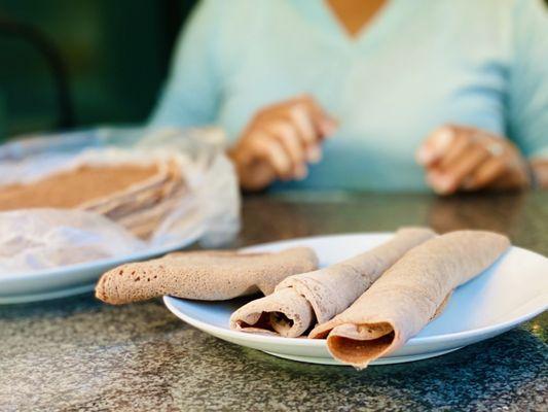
Estimate the distance between the camera and the folded flatbread at pixel x=203, y=274. (Unit: cm)
Answer:
Approx. 82.0 centimetres
Along whichever side is longest, how long is the folded flatbread at pixel x=203, y=274 in cm?
Answer:
Approx. 15.5 centimetres
